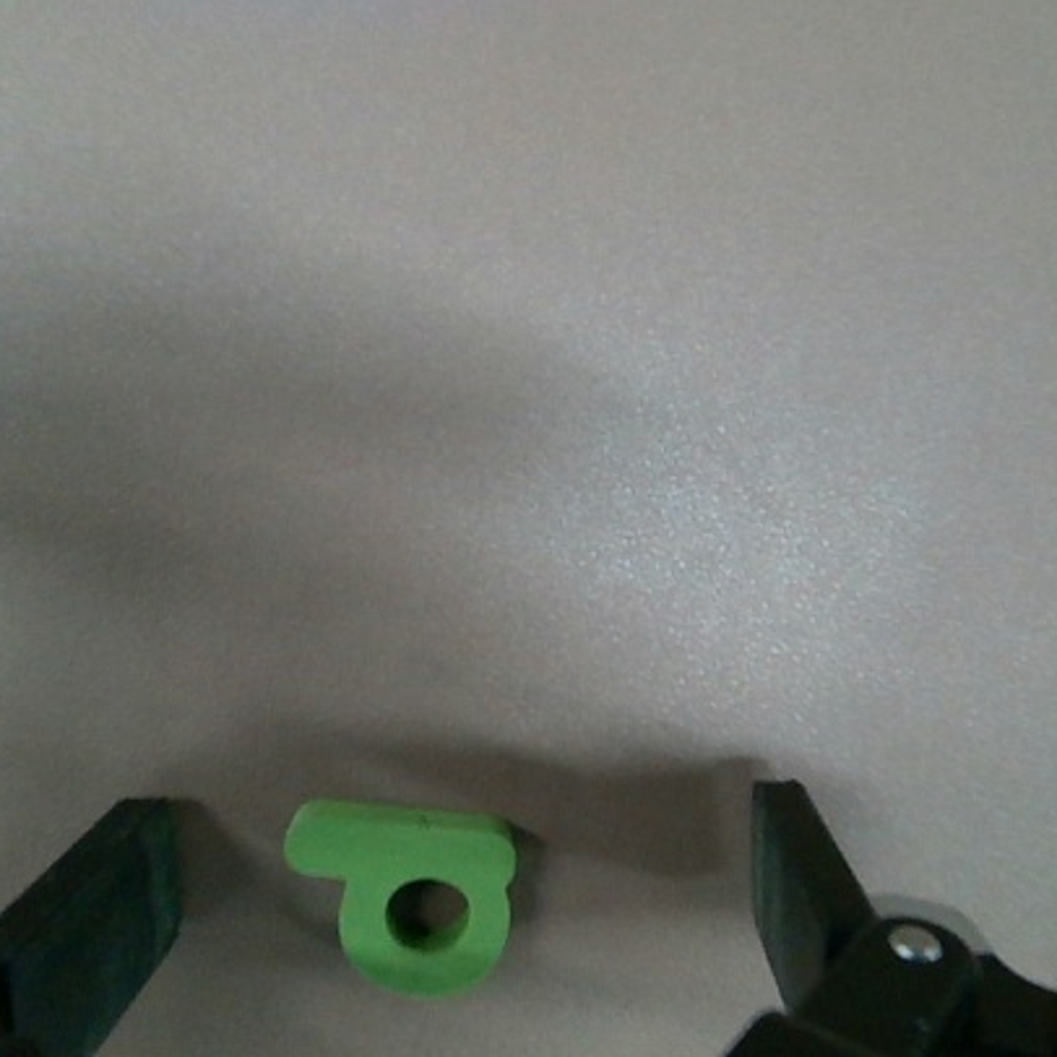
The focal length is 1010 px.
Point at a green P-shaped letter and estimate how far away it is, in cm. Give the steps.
Location: (389, 852)
Endpoints: (388, 985), (404, 808)
Size in pixels = sqrt((404 - 388)^2 + (985 - 808)^2) = 178 px
True size: about 2.4 cm
Distance = focal length * true size / size in pixels = 1010 * 2.4 / 178 = 13.6 cm
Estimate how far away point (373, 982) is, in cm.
14.7
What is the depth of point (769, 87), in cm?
15.4
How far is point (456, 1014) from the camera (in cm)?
14.8
